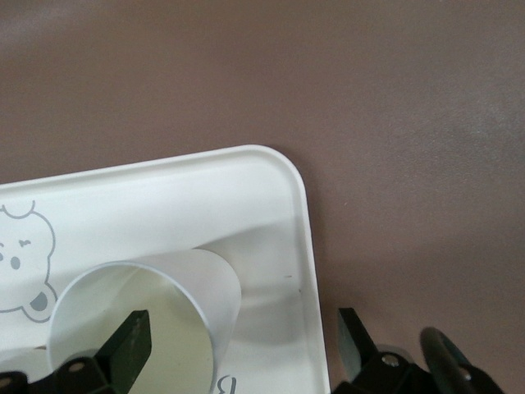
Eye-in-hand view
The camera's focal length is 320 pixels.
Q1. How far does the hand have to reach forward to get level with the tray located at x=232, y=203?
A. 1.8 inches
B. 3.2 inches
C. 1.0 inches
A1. A. 1.8 inches

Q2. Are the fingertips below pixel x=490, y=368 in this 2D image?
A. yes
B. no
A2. B. no

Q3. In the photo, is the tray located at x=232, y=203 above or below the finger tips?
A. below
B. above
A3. B. above

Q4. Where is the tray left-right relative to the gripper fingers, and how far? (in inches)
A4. 0.4 inches to the left

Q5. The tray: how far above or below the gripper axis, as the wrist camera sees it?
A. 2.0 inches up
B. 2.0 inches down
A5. A. 2.0 inches up

